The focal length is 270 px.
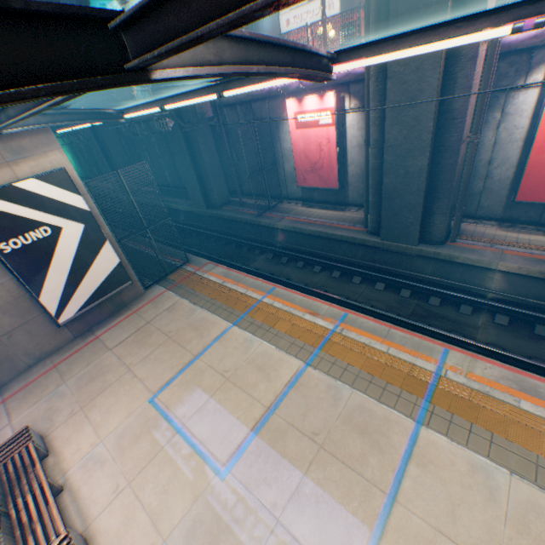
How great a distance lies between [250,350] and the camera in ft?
27.2

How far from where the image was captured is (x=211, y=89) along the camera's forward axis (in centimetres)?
577

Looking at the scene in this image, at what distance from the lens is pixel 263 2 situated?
124 centimetres

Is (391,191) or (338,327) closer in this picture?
(338,327)

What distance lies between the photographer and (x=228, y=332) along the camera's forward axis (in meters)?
9.09

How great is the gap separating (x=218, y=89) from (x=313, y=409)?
740 centimetres

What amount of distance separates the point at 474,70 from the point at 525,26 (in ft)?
7.34

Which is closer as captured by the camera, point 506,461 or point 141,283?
point 506,461

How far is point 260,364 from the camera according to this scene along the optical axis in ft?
25.7

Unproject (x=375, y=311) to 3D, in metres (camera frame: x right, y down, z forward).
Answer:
(3.75, 1.40, 9.88)

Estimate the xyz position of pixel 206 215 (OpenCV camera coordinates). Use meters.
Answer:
(-4.81, -4.19, 19.84)

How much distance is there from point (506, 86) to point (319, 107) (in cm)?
676

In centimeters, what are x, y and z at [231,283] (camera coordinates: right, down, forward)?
(-173, 48, 1142)

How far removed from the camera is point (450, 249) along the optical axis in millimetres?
10609

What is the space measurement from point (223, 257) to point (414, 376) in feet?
38.5

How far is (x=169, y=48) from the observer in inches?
67.9

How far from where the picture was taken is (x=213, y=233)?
18.1 meters

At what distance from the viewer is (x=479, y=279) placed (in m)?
10.1

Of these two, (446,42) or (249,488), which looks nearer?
(446,42)

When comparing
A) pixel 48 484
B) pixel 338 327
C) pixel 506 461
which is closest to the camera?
pixel 506 461

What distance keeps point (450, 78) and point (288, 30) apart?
24.0 m

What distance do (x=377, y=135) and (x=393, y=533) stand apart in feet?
36.6

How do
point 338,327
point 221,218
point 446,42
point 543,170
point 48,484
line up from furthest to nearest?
point 221,218 → point 543,170 → point 338,327 → point 48,484 → point 446,42
